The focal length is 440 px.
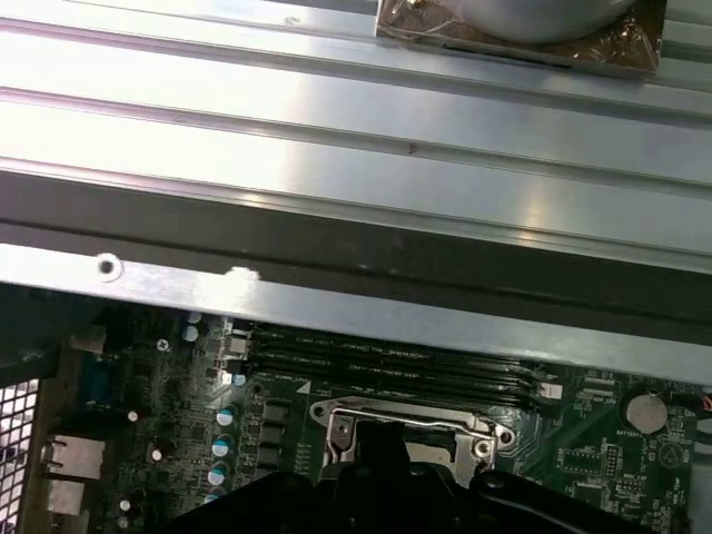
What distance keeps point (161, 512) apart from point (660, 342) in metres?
0.231

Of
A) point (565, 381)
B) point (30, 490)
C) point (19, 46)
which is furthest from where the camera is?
point (19, 46)

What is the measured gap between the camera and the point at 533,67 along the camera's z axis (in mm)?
251

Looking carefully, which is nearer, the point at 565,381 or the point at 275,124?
the point at 565,381

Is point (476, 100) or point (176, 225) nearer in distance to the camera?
point (176, 225)

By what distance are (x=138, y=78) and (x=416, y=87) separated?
159mm

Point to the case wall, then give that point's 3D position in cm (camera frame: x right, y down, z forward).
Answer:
[334, 296], at (-0.3, 0.4, 7.3)

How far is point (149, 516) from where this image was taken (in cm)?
21.5

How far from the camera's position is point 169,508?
0.217 m

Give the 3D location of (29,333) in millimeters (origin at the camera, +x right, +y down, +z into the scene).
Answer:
(-106, 20, 142)

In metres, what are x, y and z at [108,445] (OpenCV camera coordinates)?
(-0.109, 0.077, 0.194)

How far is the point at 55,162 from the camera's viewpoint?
9.67 inches

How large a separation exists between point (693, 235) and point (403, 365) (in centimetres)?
18.4

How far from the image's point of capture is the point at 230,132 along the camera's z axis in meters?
0.252

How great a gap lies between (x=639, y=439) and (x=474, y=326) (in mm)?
206

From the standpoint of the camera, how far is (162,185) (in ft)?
0.813

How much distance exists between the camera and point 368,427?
0.485 feet

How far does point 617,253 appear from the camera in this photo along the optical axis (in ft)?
0.806
